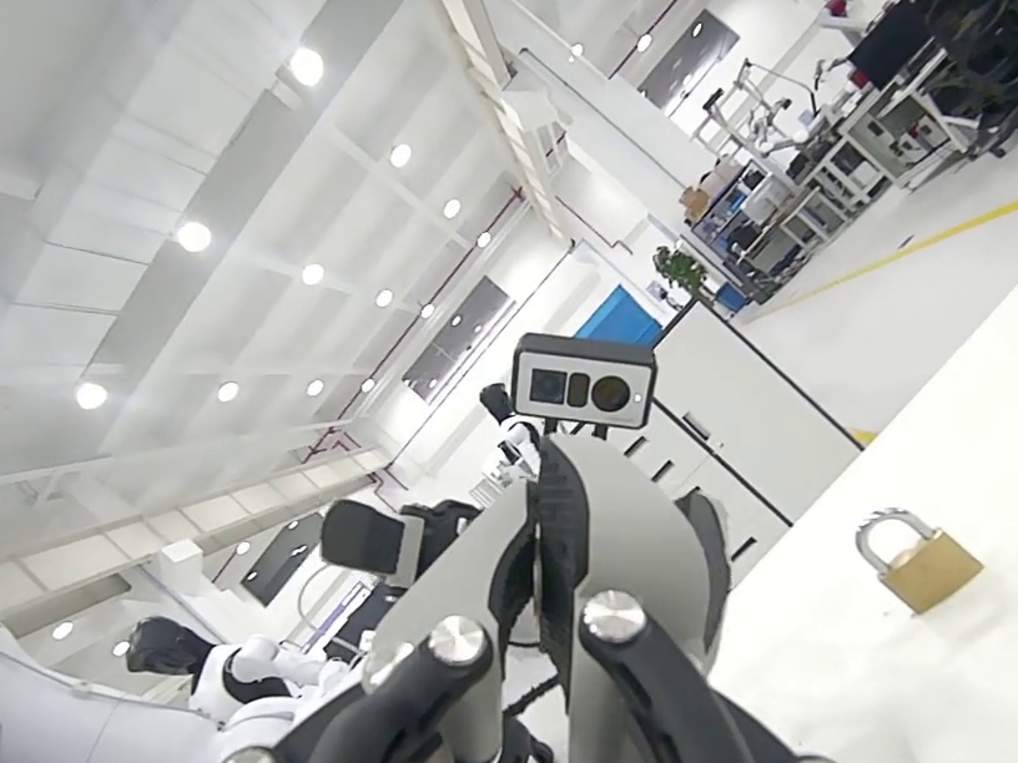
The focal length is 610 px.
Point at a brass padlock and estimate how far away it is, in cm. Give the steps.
Location: (936, 562)
Edges: (886, 586), (937, 530)
Size in the image = √((937 - 886)² + (586 - 530)²) = 76 px
Actual size ≈ 4.2 cm
Depth = focal length × actual size / size in the image = 610 × 4.2 / 76 = 33.7 cm
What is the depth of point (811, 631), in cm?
42.2
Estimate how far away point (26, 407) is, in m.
3.526
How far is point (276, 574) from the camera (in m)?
5.554
